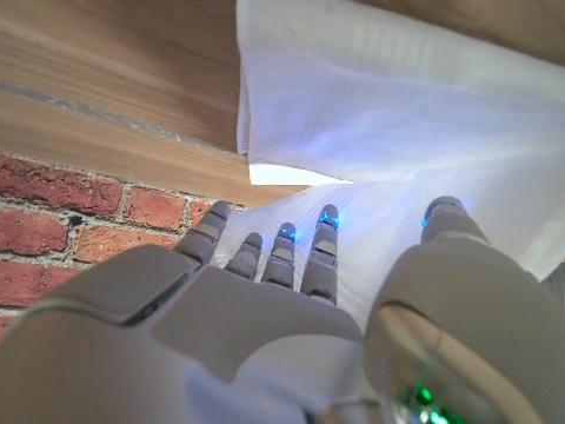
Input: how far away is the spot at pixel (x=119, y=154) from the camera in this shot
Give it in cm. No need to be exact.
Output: 33 cm
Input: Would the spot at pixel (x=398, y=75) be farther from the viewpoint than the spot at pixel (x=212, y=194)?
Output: no
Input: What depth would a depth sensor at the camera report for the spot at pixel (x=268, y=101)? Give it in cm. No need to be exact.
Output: 16 cm
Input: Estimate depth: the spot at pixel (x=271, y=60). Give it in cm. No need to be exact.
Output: 13 cm
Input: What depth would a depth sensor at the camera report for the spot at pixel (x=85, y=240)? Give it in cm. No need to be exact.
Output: 44 cm
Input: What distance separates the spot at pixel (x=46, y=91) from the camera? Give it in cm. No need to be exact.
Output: 21 cm
